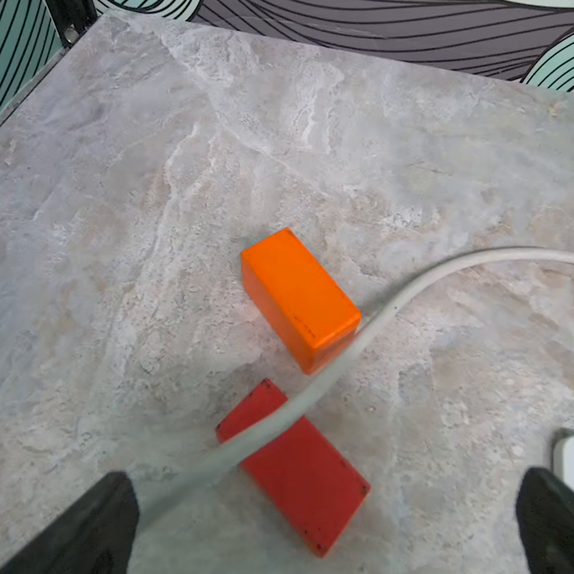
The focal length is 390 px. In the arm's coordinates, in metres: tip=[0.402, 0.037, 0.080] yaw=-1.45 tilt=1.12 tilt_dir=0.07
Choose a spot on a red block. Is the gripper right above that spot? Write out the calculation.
Red block: at (306, 505)
Where the gripper would land: (310, 520)
Error right in the image ≈ -0.001 m
Error up in the image ≈ 0.005 m
Image right, in the arm's axes = (cos(yaw), sin(yaw)) = (cos(-1.45), sin(-1.45)) = (0.121, -0.993)
Image up, in the arm's axes = (-sin(yaw), cos(yaw)) = (0.993, 0.121)
Move = error right * image right + error up * image up = -0.001 * (0.121, -0.993) + 0.005 * (0.993, 0.121) = (0.005, 0.002) m
Goal = tip + move = (0.402, 0.037) + (0.005, 0.002) = (0.407, 0.039) m
Length of the move = sqrt(0.005^2 + 0.002^2) = 0.005 m
Lined up (within 0.02 m)? 0.005 < 0.02, so yes
